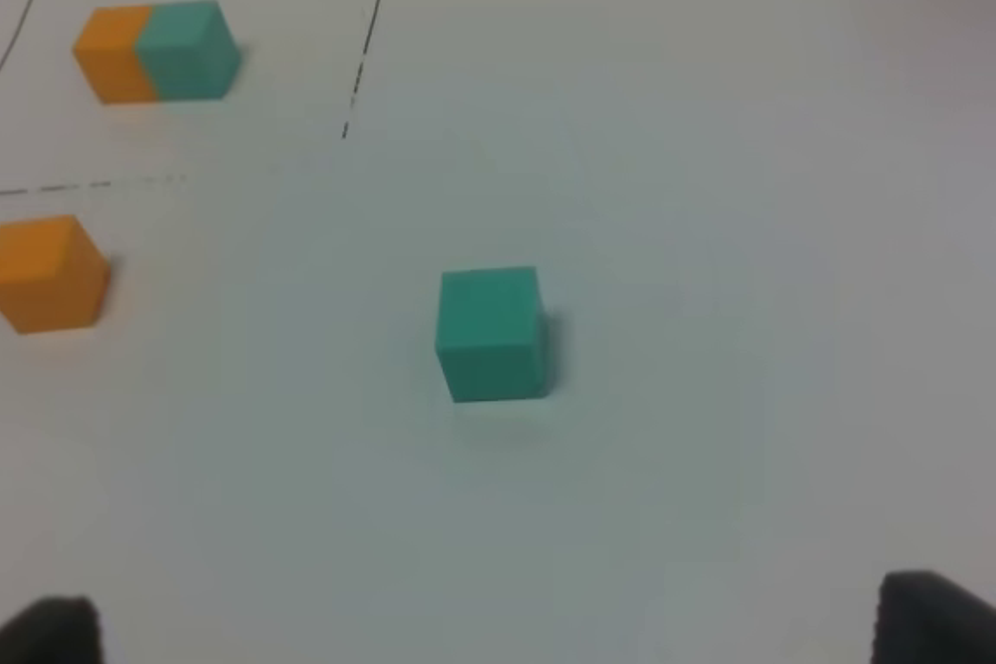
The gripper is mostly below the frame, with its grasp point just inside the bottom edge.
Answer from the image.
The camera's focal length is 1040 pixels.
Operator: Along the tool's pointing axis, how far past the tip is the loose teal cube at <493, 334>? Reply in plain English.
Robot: Close to 28.2 centimetres.
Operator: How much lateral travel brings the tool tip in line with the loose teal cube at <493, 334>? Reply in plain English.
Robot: 1.8 centimetres right or so.
